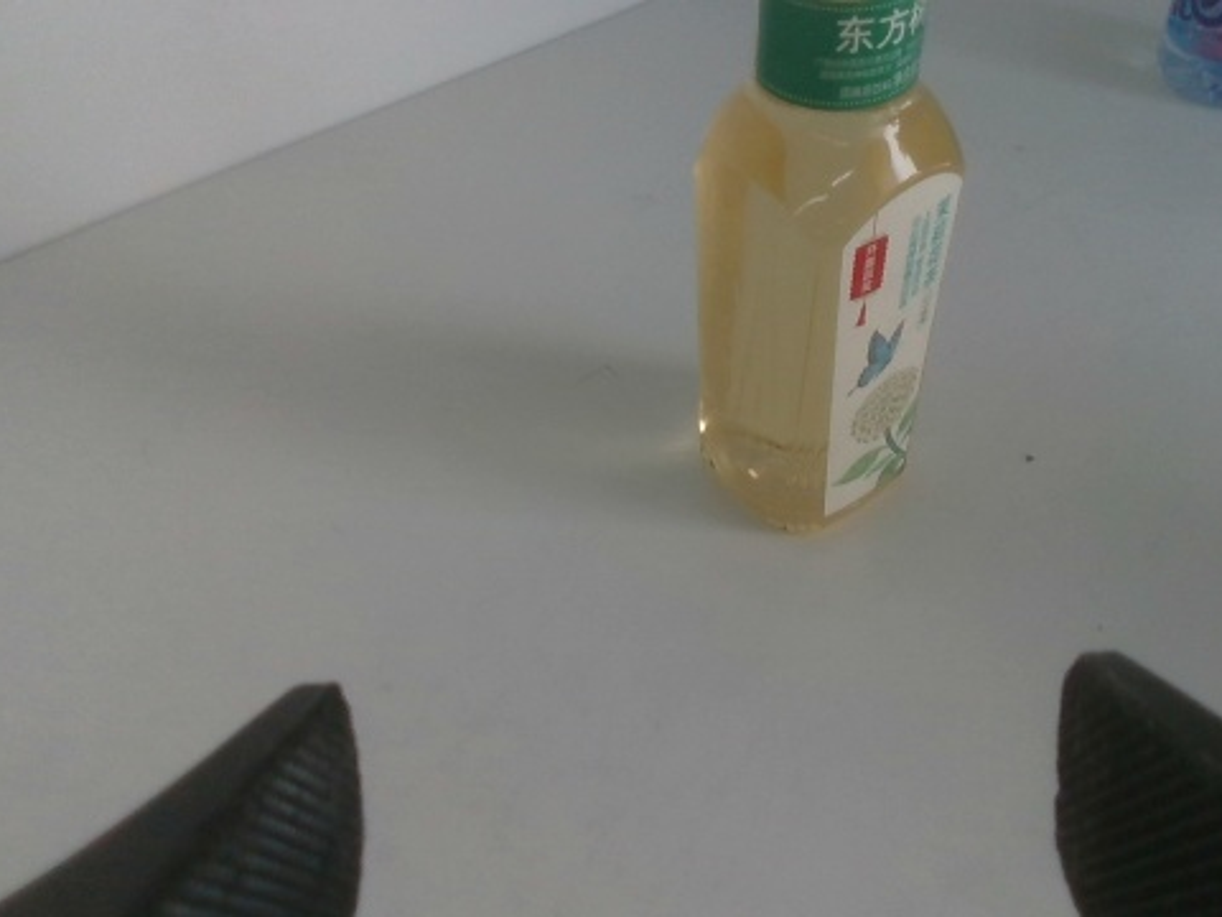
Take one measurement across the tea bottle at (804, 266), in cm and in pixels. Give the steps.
Actual span ≈ 6.8 cm
Edge pixels: (698, 266), (945, 266)
Span in the image = 945 - 698 = 247 px
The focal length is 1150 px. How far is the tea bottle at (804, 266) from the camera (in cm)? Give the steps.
Depth = focal length * actual span / span in the image = 1150 * 6.8 / 247 = 31.7 cm
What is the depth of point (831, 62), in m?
0.266
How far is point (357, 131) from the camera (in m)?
0.567
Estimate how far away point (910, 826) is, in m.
0.317
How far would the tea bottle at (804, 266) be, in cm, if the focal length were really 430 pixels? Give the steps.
Depth = focal length * actual span / span in the image = 430 * 6.8 / 247 = 11.8 cm
